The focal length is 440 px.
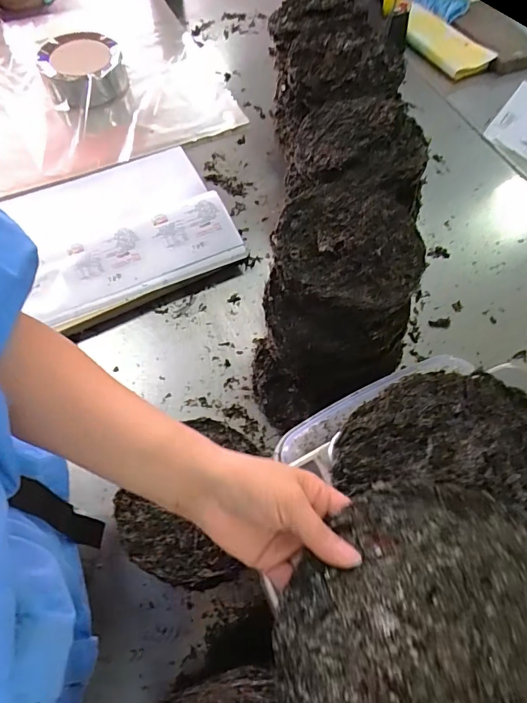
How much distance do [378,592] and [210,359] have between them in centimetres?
54.5

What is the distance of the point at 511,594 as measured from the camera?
26.1cm

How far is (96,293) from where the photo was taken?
2.580 ft

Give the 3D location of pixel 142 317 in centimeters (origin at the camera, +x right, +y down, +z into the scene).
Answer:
(-22.1, -6.3, 80.6)

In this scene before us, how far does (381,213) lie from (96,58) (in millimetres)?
894

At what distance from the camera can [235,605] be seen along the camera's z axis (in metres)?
0.603

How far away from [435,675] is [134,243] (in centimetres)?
76.2

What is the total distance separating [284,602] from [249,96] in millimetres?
1136

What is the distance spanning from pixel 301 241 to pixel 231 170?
51.2cm

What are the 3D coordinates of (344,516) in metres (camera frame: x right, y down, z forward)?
(0.056, 0.114, 0.305)

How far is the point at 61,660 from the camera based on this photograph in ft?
1.093

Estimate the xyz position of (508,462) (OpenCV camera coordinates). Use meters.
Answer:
(0.212, 0.096, 0.380)

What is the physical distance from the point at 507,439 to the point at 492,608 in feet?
0.567

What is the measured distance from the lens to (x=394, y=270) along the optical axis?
1.869 feet

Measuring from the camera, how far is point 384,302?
0.546 m

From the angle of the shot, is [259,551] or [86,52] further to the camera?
[86,52]

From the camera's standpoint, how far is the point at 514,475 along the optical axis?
373 mm

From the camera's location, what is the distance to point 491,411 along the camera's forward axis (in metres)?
0.404

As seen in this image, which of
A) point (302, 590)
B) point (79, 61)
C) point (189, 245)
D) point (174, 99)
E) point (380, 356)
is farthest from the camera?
point (174, 99)

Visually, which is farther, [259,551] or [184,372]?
[184,372]

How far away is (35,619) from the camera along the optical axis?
322 mm

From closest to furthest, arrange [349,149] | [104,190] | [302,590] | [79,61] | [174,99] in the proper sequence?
[302,590], [349,149], [104,190], [79,61], [174,99]

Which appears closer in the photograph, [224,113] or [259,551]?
[259,551]
